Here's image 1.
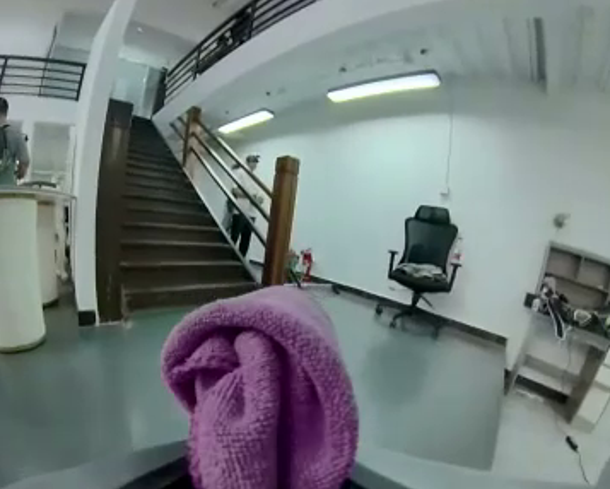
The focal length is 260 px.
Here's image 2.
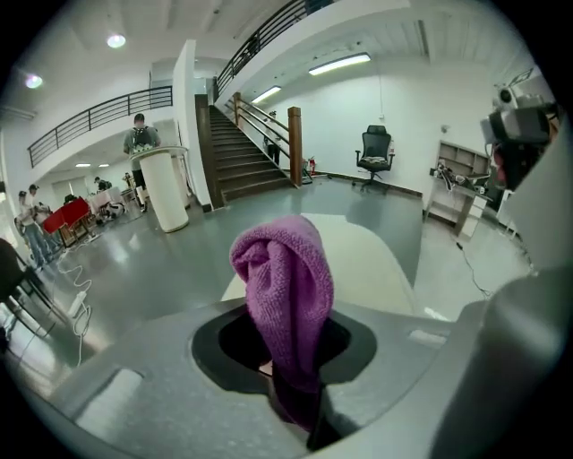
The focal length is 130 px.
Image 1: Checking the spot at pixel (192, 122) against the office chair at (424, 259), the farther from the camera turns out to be the spot at pixel (192, 122).
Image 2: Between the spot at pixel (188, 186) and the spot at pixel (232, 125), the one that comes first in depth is the spot at pixel (188, 186).
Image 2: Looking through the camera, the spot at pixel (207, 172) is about 4.3 feet away.
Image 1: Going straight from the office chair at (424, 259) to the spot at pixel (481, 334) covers 2.9 feet.
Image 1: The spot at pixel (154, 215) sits 7.5 feet from the camera.
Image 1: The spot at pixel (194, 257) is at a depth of 7.2 feet.
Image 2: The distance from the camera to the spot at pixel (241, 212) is 4.6 feet.
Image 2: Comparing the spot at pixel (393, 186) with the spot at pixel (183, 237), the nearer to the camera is the spot at pixel (183, 237).
